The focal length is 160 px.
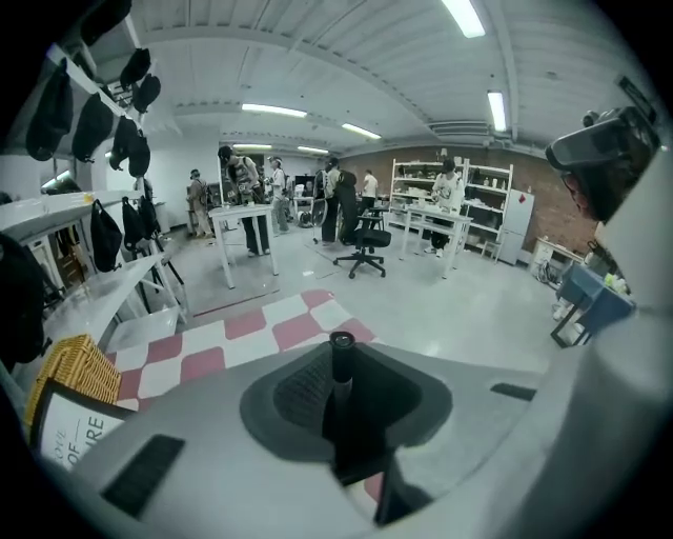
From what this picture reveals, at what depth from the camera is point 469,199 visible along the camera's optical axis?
2846mm

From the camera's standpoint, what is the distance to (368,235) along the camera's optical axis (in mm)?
1652

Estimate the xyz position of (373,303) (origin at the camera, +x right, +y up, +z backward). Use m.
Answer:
(0.307, -0.323, -1.350)

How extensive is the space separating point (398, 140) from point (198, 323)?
5.934m

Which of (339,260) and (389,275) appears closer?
(389,275)

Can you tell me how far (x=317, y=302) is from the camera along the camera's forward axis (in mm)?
354

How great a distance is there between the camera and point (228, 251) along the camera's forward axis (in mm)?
2352

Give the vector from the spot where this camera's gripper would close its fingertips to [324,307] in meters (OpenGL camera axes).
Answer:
(-0.039, -0.036, -0.228)

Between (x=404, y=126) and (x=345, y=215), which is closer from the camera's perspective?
(x=345, y=215)

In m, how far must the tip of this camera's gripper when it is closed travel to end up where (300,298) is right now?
0.274

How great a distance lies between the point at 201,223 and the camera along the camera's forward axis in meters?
3.088

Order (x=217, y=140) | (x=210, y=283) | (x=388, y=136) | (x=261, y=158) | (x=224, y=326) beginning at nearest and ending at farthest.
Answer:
(x=224, y=326) < (x=210, y=283) < (x=217, y=140) < (x=388, y=136) < (x=261, y=158)

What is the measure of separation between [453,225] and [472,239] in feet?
5.032

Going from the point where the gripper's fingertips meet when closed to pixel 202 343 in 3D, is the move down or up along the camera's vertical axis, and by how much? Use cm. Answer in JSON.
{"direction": "down", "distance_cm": 9.0}

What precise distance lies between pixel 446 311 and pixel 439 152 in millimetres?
4134

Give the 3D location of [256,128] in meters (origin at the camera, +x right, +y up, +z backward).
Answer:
(-2.397, 4.008, -3.429)

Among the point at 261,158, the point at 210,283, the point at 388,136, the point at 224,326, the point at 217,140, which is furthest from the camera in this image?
the point at 261,158

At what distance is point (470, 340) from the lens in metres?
0.939

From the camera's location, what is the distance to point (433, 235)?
8.401 ft

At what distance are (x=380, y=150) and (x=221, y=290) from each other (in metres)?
5.629

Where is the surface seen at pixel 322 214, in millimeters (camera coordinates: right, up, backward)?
(-245, 791, -2306)

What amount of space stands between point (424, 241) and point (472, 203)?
1.403m

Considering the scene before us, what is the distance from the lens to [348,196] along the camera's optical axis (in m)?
1.634

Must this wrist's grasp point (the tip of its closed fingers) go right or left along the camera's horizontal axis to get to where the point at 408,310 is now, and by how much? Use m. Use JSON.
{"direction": "right", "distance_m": 0.594}

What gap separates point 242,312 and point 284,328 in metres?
1.161

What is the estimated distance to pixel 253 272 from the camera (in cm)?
177.6

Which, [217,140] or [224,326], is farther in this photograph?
[217,140]
